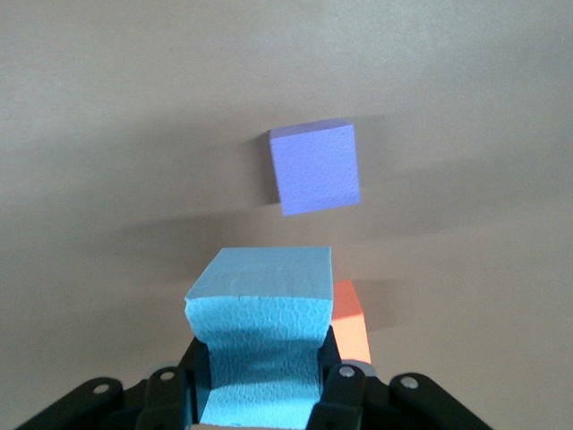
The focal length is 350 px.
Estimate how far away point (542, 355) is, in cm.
40.5
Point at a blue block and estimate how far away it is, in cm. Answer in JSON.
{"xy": [315, 163], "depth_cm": 25.0}
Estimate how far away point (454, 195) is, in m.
0.329
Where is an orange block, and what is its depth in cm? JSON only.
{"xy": [349, 324], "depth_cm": 30.6}
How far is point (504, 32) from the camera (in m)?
0.279
